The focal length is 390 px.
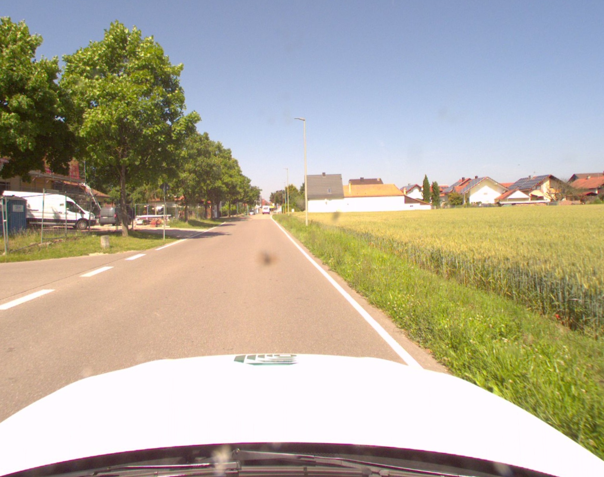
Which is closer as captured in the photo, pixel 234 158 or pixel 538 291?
pixel 538 291

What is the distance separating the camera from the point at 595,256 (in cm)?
631

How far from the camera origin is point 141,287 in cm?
756

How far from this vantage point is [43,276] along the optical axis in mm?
8822

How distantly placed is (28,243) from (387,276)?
12.8 m

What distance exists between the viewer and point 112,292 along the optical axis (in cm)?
716

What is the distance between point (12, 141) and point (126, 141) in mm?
5612

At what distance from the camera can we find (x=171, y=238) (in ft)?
66.8

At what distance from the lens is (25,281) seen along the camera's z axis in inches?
317

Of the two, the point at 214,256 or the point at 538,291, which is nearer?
the point at 538,291

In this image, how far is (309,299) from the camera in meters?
6.67

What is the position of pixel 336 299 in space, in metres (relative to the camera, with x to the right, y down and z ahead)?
(0.54, 1.01, 6.71)

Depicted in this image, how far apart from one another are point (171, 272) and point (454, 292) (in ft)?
21.1

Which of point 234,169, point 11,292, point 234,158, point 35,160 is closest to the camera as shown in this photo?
point 11,292

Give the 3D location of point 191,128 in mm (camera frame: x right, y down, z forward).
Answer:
(-5869, -5706, 19290)

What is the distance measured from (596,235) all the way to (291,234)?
1523cm

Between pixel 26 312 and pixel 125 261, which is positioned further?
pixel 125 261

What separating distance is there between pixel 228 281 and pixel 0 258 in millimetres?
8680

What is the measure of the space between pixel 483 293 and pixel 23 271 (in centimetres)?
1065

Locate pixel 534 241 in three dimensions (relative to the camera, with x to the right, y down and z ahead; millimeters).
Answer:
(4692, 23, 8524)

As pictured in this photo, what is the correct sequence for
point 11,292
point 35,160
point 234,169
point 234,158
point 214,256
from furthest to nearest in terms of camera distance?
point 234,158, point 234,169, point 35,160, point 214,256, point 11,292

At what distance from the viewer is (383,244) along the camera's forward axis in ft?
43.5

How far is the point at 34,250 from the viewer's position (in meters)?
12.7
